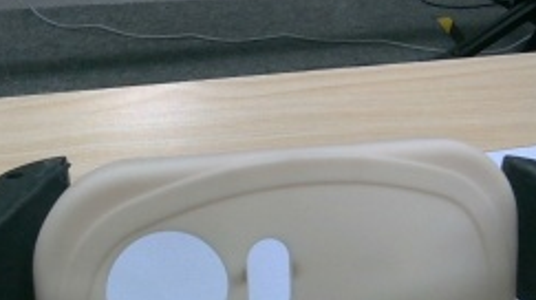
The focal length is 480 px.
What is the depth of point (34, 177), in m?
0.085
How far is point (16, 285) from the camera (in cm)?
7.3
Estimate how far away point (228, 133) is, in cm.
28.9
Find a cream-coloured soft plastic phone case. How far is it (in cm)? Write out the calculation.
Position in the image: (387, 215)
Opposite edges: (36, 274), (515, 274)
Apparent size = 515 − 36 = 479 px
Real size ≈ 7.2 cm
Depth = focal length × real size ÷ apparent size = 480 × 7.2 ÷ 479 = 7.2 cm
